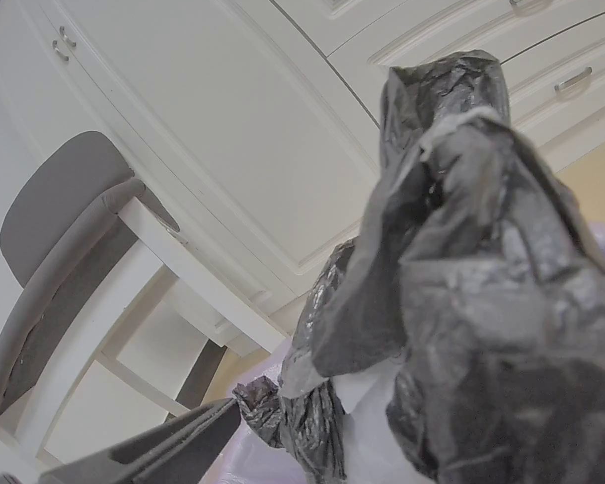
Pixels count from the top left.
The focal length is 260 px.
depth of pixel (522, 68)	31.8cm
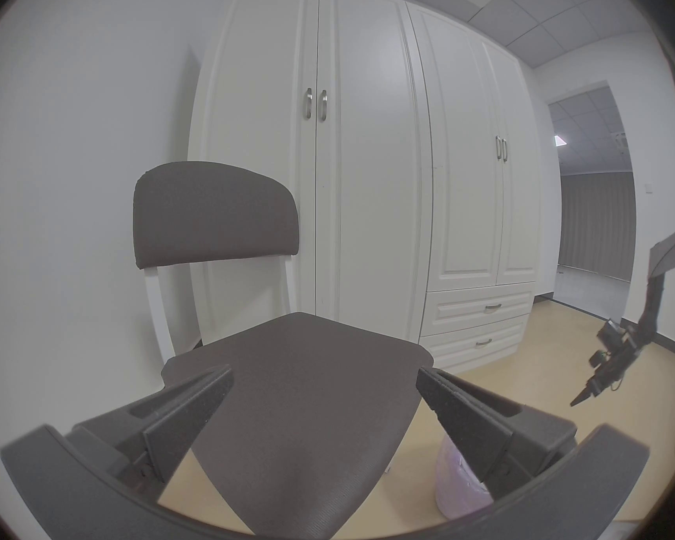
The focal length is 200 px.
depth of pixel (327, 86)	50.7cm
